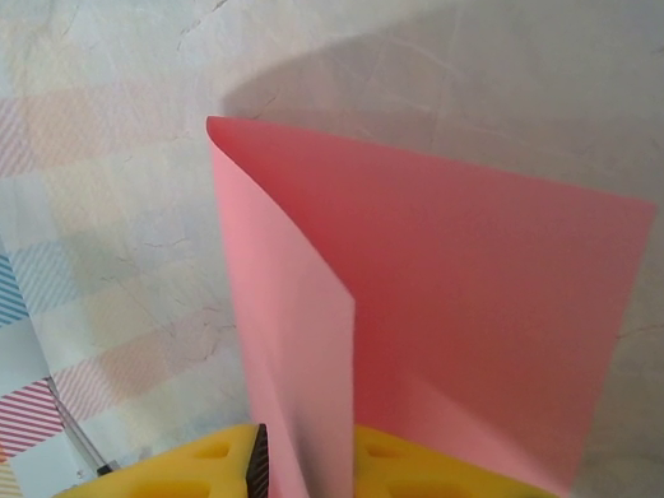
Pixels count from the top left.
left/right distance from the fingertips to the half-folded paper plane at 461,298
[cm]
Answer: right: 3
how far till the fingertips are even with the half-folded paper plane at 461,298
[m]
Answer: 0.01
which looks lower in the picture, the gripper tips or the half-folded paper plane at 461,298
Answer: the gripper tips
